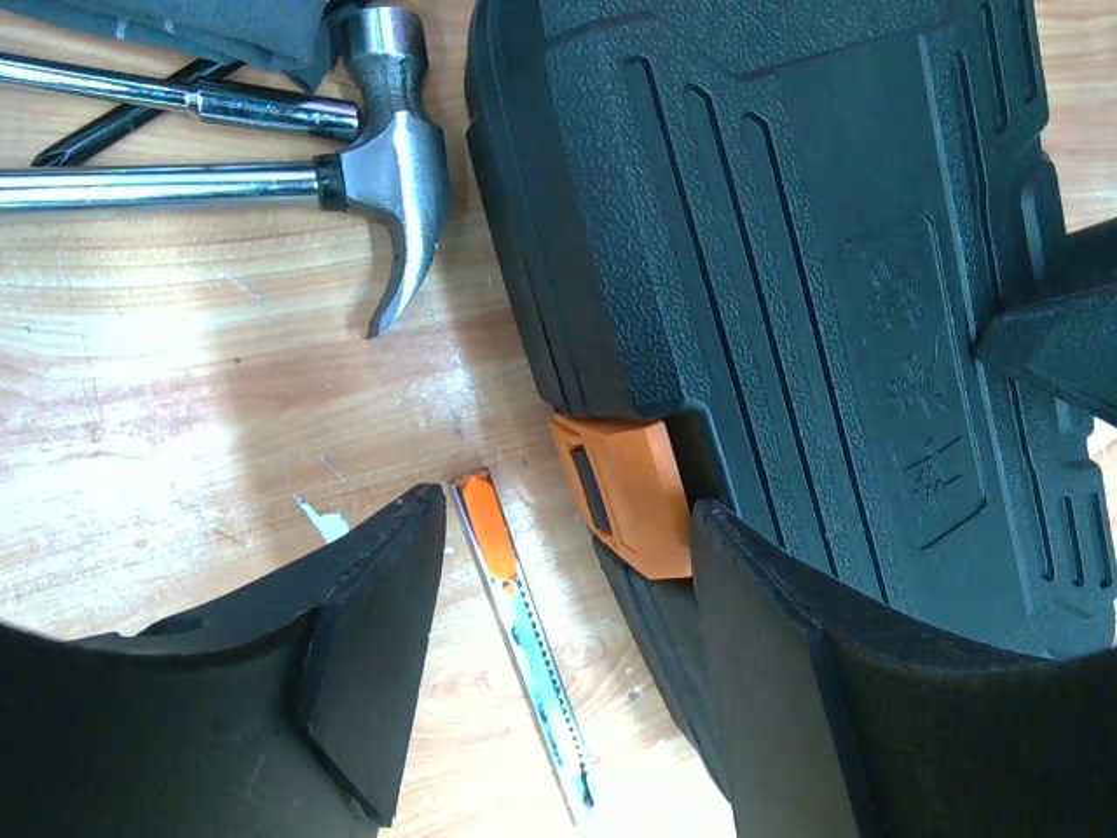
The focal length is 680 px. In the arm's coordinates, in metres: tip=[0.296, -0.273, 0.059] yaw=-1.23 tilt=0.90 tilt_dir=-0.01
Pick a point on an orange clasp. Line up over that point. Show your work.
Orange clasp: at (620, 493)
Spot straight below the gripper: (500, 482)
Gap right in the picture ≈ 0.008 m
Gap up in the picture ≈ 0.005 m
Picture right, in the arm's axes = (cos(yaw), sin(yaw)) = (cos(-1.23), sin(-1.23)) = (0.334, -0.942)
Picture up, in the arm's axes = (-sin(yaw), cos(yaw)) = (0.942, 0.334)
Move = gap right * picture right + gap up * picture up = 0.008 * (0.334, -0.942) + 0.005 * (0.942, 0.334) = (0.007, -0.006) m
Target = tip + move = (0.296, -0.273) + (0.007, -0.006) = (0.303, -0.279) m
Distance to move = sqrt(0.007^2 + (-0.006)^2) = 0.009 m
Already lined up (within 0.02 m)? 0.009 < 0.02, so yes
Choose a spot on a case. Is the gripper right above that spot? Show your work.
Case: at (786, 245)
Spot straight below the gripper: (500, 482)
Gap right in the picture ≈ 0.039 m
Gap up in the picture ≈ 0.057 m
Picture right, in the arm's axes = (cos(yaw), sin(yaw)) = (cos(-1.23), sin(-1.23)) = (0.334, -0.942)
Picture up, in the arm's axes = (-sin(yaw), cos(yaw)) = (0.942, 0.334)
Move = gap right * picture right + gap up * picture up = 0.039 * (0.334, -0.942) + 0.057 * (0.942, 0.334) = (0.067, -0.018) m
Target = tip + move = (0.296, -0.273) + (0.067, -0.018) = (0.363, -0.291) m
Distance to move = sqrt(0.067^2 + (-0.018)^2) = 0.069 m
Lined up (within 0.02 m)? 0.069 >= 0.02, so no
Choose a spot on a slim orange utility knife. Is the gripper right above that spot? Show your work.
Slim orange utility knife: at (520, 646)
Spot straight below the gripper: (500, 482)
Gap right in the picture ≈ 0.007 m
Gap up in the picture ≈ -0.048 m
Picture right, in the arm's axes = (cos(yaw), sin(yaw)) = (cos(-1.23), sin(-1.23)) = (0.334, -0.942)
Picture up, in the arm's axes = (-sin(yaw), cos(yaw)) = (0.942, 0.334)
Move = gap right * picture right + gap up * picture up = 0.007 * (0.334, -0.942) + (-0.048) * (0.942, 0.334) = (-0.043, -0.023) m
Target = tip + move = (0.296, -0.273) + (-0.043, -0.023) = (0.253, -0.296) m
Distance to move = sqrt((-0.043)^2 + (-0.023)^2) = 0.049 m
Lined up (within 0.02 m)? 0.049 >= 0.02, so no
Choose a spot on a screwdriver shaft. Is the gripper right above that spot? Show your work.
Screwdriver shaft: at (175, 96)
Spot straight below the gripper: (500, 482)
Gap right in the picture ≈ -0.079 m
Gap up in the picture ≈ 0.086 m
Picture right, in the arm's axes = (cos(yaw), sin(yaw)) = (cos(-1.23), sin(-1.23)) = (0.334, -0.942)
Picture up, in the arm's axes = (-sin(yaw), cos(yaw)) = (0.942, 0.334)
Move = gap right * picture right + gap up * picture up = -0.079 * (0.334, -0.942) + 0.086 * (0.942, 0.334) = (0.055, 0.103) m
Target = tip + move = (0.296, -0.273) + (0.055, 0.103) = (0.351, -0.170) m
Distance to move = sqrt(0.055^2 + 0.103^2) = 0.117 m
Lined up (within 0.02 m)? 0.117 >= 0.02, so no
